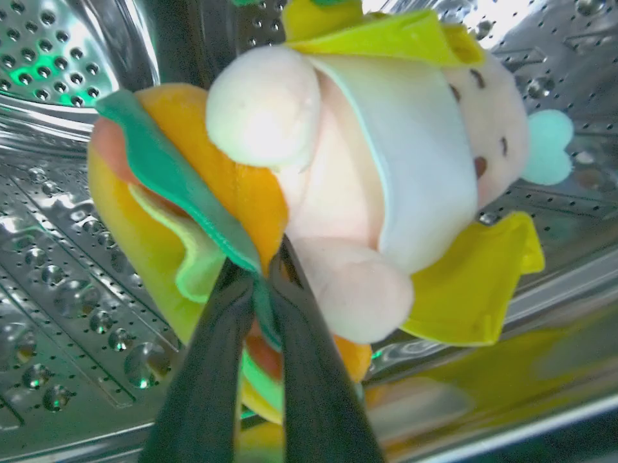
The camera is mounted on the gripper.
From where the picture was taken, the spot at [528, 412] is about 8.9 centimeters away.
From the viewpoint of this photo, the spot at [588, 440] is 8.2 centimeters away.
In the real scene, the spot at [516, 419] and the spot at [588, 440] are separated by 1.5 centimeters, point to point.
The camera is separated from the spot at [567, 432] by 8.4 centimeters.
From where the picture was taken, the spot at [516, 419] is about 8.9 centimeters away.
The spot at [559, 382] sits 9.4 centimeters from the camera.
